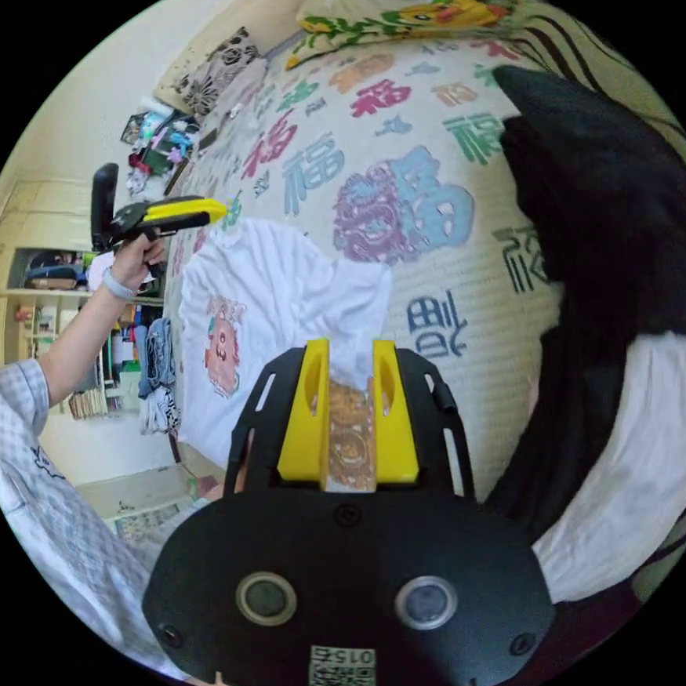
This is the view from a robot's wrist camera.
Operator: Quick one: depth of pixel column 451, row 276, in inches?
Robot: Roughly 7.7 in.
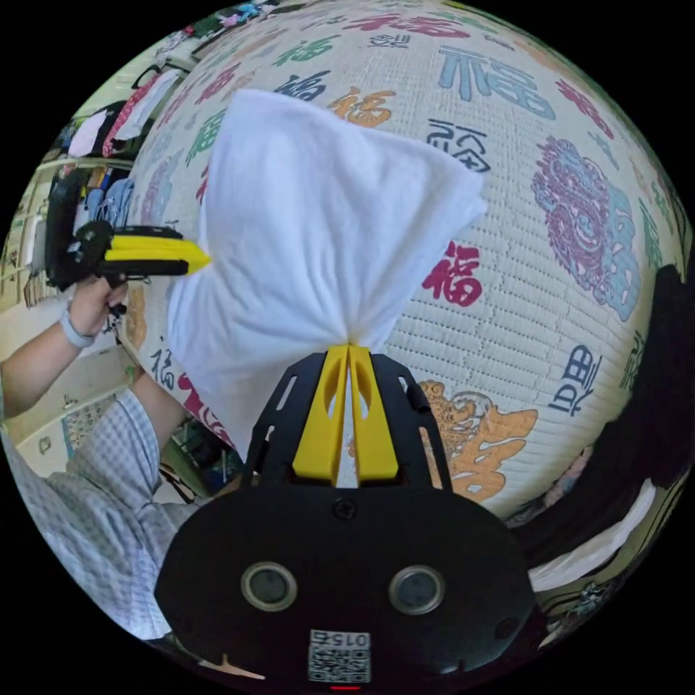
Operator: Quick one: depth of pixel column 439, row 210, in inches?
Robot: Roughly 4.3 in.
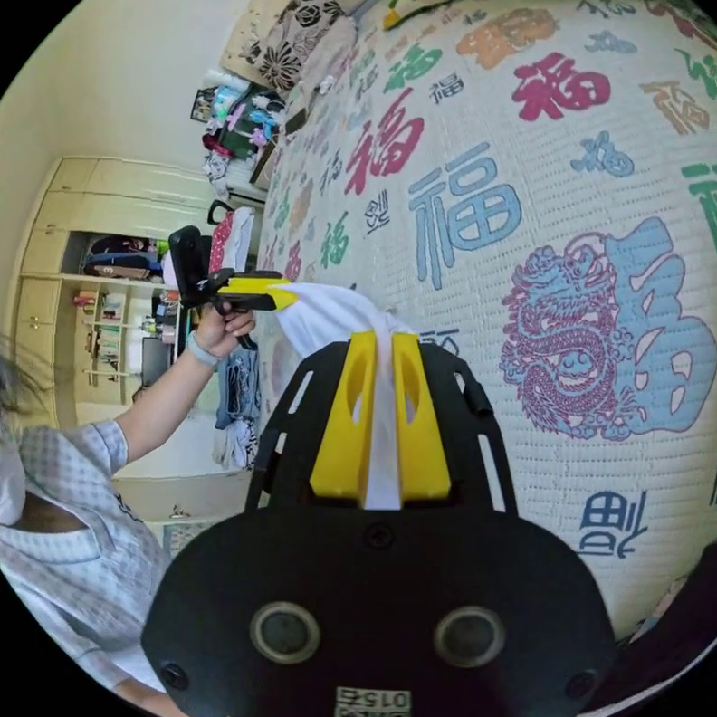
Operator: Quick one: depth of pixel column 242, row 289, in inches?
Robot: Roughly 10.8 in.
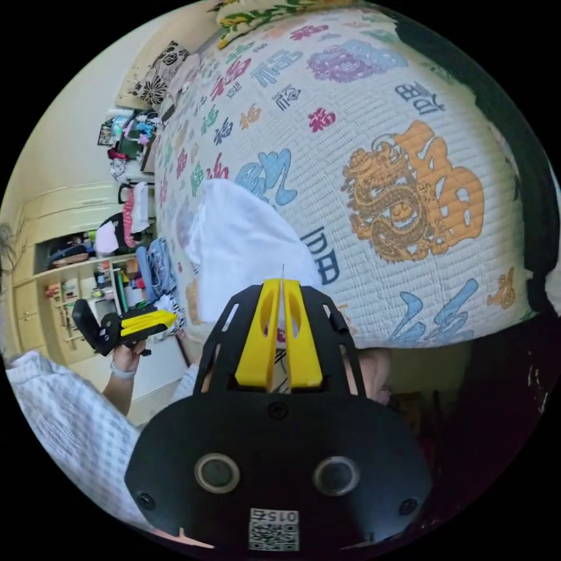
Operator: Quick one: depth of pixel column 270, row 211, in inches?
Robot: Roughly 9.5 in.
